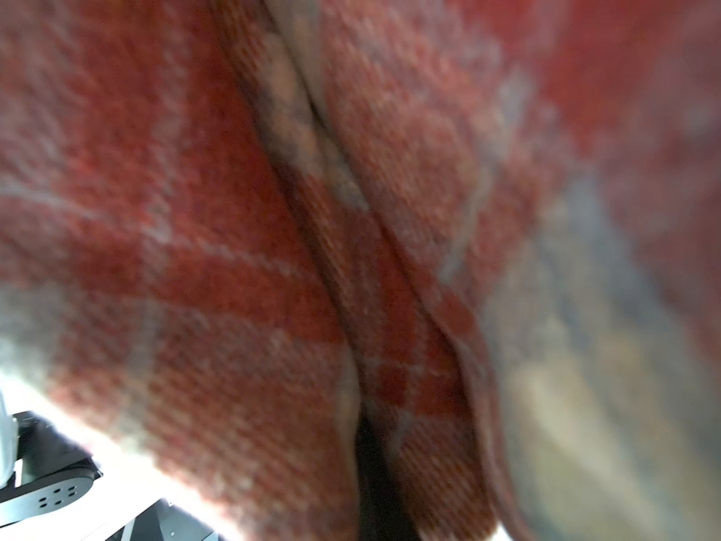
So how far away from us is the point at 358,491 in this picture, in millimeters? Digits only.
64
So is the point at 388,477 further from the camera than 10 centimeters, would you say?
No
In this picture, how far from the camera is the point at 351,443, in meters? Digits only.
0.070
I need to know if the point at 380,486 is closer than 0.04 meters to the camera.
No
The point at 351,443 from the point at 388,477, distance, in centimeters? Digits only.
1.2
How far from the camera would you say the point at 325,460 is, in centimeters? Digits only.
6.2
